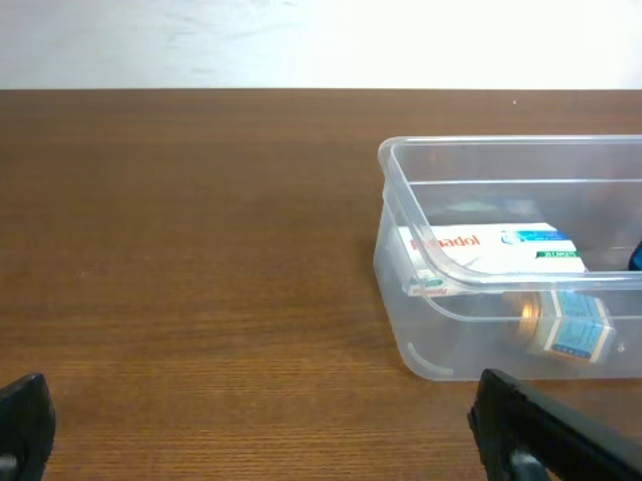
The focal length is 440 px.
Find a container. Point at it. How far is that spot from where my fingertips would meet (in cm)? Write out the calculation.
Where the fingertips would meet: pixel (264, 394), depth: about 9.5 cm
Container: pixel (594, 186), depth: about 31.0 cm
Forward = object depth - fingertip depth = 31.0 - 9.5 = 21.5 cm
Right of the fingertips: about 23.6 cm
Down from the fingertips: about -7.3 cm
Straight-line distance = sqrt(forward^2 + right^2 + down^2) = sqrt(21.5^2 + 23.6^2 + (-7.3)^2) = 32.7 cm
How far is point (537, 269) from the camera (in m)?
0.290
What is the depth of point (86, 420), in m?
0.239
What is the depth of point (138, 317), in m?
0.293
